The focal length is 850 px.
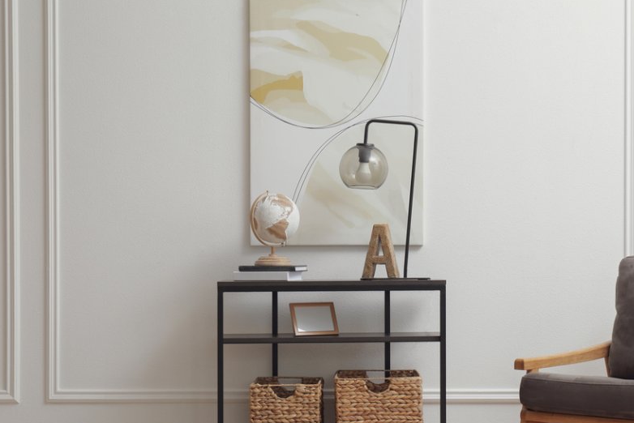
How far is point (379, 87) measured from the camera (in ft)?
11.5

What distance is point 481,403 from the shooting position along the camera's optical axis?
343 cm

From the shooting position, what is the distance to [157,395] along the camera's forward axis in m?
3.51

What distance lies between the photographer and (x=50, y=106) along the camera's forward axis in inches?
141

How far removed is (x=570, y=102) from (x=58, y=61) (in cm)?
212

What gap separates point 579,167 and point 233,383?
1688 mm

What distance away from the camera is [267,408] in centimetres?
316

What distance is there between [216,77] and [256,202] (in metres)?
0.61

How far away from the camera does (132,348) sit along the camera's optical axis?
3.54 m

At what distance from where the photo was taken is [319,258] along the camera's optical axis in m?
3.51

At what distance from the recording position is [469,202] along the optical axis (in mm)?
3482

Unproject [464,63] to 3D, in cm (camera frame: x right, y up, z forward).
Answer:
(61, 61, 350)

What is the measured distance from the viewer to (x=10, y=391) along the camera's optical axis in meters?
3.55

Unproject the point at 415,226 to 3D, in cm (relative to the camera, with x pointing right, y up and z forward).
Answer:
(41, -6, 347)

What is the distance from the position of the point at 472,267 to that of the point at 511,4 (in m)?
1.11

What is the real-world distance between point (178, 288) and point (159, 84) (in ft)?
2.78

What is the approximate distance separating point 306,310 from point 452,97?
1066 mm

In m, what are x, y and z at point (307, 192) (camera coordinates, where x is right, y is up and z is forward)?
(-0.04, 0.08, 3.50)
